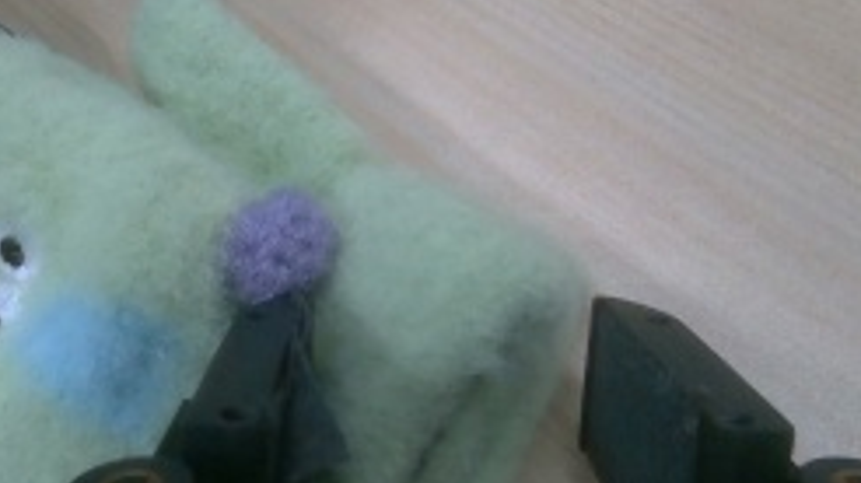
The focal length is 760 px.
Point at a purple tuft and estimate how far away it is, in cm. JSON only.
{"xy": [281, 243], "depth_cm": 9.9}
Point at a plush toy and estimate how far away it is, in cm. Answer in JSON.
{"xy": [96, 211], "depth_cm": 10.8}
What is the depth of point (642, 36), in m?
0.143
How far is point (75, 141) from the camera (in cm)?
11.1
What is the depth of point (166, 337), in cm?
10.2
